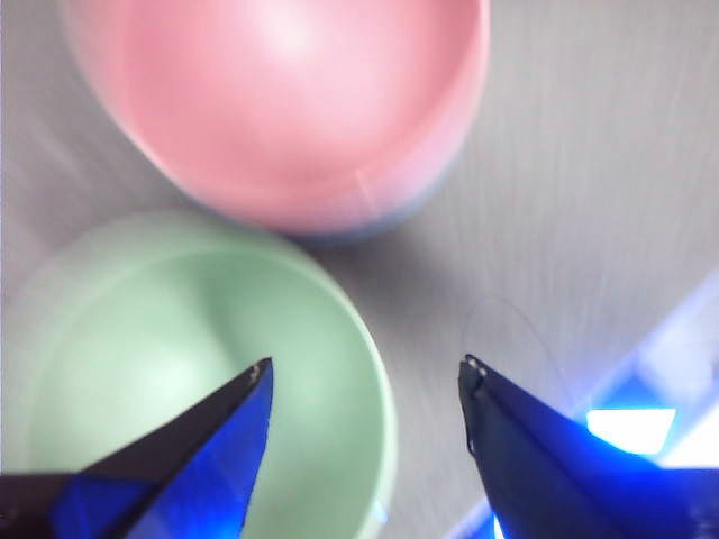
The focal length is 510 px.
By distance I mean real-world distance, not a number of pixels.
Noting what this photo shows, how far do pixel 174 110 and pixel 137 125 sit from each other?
0.02m

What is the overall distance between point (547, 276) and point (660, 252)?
0.204 feet

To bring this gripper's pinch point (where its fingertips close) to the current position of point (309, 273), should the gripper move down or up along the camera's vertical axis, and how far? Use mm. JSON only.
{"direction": "up", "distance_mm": 26}

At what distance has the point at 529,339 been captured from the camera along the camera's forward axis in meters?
0.27

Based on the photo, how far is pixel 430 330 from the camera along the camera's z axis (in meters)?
0.27

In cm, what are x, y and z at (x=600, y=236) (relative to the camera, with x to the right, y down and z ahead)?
(12.7, -1.9, 28.0)

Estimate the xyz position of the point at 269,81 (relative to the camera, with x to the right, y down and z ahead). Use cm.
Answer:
(-4.9, -9.4, 25.3)

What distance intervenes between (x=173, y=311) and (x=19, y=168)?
0.15 meters

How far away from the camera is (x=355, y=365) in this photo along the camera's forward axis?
20.8 centimetres

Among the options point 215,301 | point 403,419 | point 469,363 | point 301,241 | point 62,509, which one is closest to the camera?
point 62,509

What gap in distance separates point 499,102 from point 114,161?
226 mm

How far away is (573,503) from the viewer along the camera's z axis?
5.3 centimetres

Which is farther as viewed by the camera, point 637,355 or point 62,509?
point 637,355

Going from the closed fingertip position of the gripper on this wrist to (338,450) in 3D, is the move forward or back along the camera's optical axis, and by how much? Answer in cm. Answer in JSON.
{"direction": "forward", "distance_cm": 7.7}

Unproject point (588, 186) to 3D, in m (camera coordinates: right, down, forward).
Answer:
(0.123, -0.046, 0.286)

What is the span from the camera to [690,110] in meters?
0.29

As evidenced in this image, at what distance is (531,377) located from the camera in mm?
268

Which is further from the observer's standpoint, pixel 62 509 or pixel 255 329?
pixel 255 329

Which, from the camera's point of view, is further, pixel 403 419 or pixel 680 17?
pixel 680 17

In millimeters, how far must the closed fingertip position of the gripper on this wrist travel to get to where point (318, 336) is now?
96

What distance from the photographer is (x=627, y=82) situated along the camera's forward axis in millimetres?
296

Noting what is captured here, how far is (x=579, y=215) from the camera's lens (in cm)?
28.3

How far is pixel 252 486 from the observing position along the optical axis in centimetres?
6.7

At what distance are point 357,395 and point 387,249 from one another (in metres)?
0.10

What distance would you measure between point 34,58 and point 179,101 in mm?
159

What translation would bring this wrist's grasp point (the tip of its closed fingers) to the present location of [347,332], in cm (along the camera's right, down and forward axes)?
(-0.8, -0.1, 7.4)

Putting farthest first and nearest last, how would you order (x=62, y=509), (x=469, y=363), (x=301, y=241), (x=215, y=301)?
1. (x=301, y=241)
2. (x=215, y=301)
3. (x=469, y=363)
4. (x=62, y=509)
